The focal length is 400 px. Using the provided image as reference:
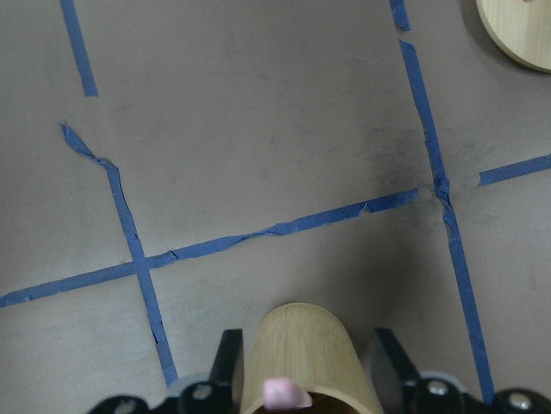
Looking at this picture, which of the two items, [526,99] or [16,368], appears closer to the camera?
[526,99]

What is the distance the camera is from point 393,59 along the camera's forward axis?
0.293 metres

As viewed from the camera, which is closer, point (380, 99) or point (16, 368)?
point (380, 99)

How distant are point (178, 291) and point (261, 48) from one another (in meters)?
0.195

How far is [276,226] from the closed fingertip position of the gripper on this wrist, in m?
0.152

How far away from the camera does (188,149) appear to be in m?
0.302

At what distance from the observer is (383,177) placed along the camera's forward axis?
0.299 m

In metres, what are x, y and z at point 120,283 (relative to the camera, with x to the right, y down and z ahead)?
(-0.125, 0.062, 0.311)

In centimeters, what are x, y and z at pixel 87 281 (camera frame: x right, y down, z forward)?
(-15.2, 6.1, 31.2)

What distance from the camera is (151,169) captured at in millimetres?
304

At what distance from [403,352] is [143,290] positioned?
231mm

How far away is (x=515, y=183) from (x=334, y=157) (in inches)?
5.35

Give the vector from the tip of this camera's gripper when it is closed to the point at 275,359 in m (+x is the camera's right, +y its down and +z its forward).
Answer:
(-0.014, 0.024, 0.056)

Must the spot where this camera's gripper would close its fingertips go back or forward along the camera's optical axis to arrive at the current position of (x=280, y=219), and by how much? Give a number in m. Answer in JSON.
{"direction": "forward", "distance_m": 0.144}

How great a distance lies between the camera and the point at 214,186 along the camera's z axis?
0.997 feet

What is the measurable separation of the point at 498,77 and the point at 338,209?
15.1 cm

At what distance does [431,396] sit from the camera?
106mm

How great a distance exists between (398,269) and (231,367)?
0.207 metres

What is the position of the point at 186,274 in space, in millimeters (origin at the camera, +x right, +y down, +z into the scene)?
(-73, 55, 309)

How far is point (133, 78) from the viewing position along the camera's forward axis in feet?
0.985

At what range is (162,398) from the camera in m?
0.317

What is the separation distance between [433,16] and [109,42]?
24.1 cm

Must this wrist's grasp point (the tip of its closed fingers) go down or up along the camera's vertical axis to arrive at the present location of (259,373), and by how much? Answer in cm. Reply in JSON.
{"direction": "down", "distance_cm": 2.8}

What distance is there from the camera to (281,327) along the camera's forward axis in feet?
0.855
